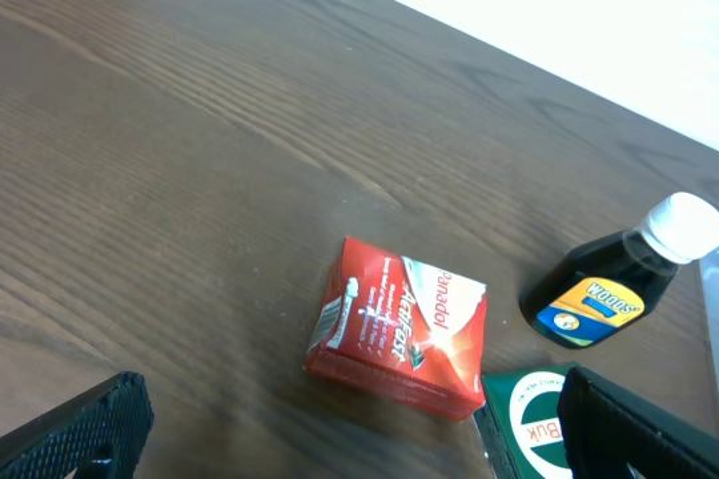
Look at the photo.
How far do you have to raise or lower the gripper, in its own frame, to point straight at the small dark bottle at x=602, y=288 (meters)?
0.054 meters down
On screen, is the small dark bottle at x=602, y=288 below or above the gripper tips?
Above
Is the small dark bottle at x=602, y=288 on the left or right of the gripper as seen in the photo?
Right
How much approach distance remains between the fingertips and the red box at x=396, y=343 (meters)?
0.092 meters
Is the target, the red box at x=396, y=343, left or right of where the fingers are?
Right
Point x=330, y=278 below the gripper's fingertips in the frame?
No
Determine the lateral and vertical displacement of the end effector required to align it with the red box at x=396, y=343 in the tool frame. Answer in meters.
0.025 meters right and 0.062 meters down
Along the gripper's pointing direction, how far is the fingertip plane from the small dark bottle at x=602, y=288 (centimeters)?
12.8 centimeters
